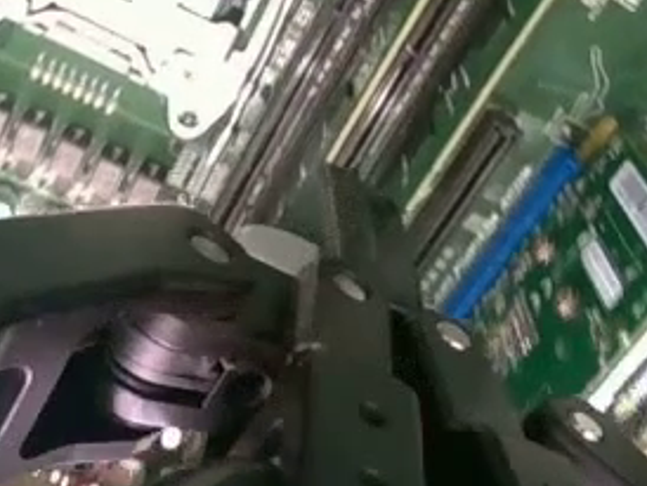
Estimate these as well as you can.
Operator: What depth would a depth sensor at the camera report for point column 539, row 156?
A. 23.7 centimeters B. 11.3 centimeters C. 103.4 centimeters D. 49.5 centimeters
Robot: A
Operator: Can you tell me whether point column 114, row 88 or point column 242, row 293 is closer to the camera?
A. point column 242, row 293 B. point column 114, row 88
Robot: A
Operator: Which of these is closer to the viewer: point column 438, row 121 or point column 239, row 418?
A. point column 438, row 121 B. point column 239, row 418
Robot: B
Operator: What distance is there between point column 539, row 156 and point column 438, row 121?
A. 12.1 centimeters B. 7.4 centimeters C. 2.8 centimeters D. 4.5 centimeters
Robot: C
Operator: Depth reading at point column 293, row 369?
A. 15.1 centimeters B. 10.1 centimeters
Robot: B
